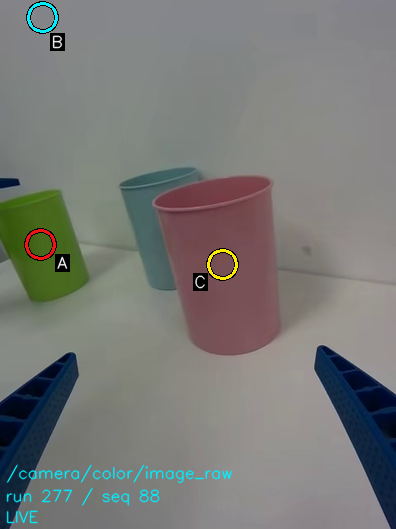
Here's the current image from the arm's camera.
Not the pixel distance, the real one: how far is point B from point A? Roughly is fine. ~48cm
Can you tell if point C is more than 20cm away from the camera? Yep
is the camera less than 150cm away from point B Yep
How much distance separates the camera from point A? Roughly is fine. ~68cm
